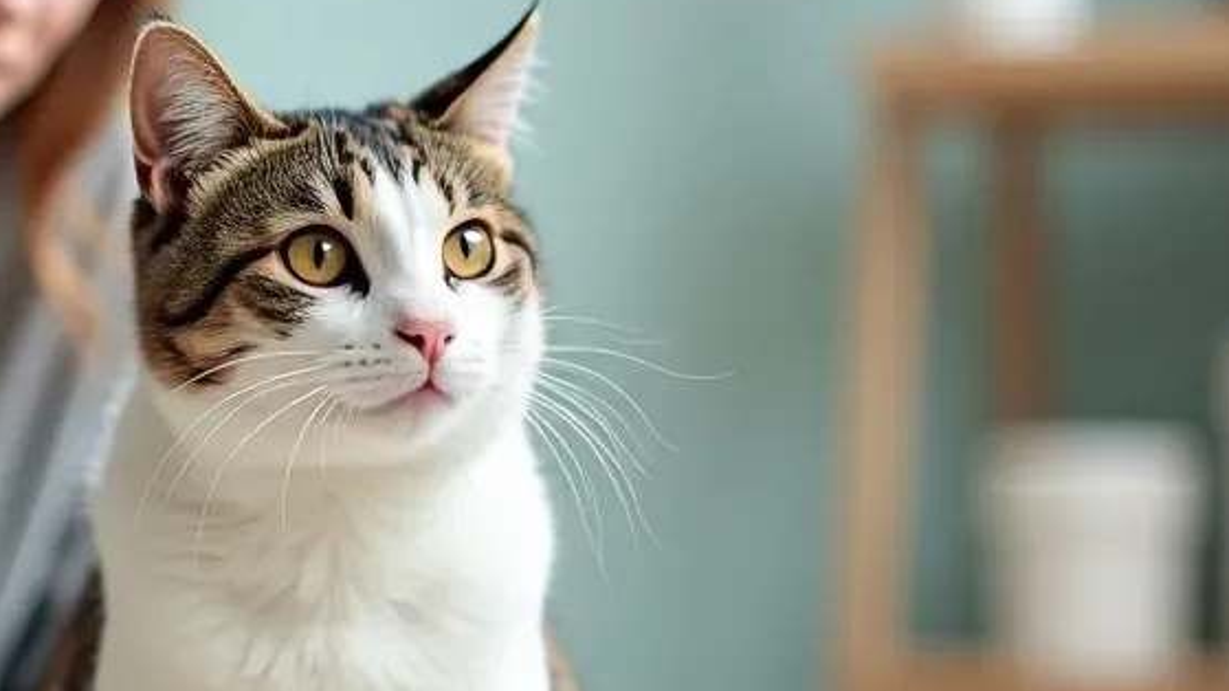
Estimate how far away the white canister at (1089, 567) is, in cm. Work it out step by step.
Opposite edges: (1089, 422), (1089, 680)
Real size ≈ 28.1 cm
Size in the image = 680 - 422 = 258 px
Focal length ≈ 2510 px
Distance = focal length × real size / size in the image = 2510 × 28.1 / 258 = 273.4 cm
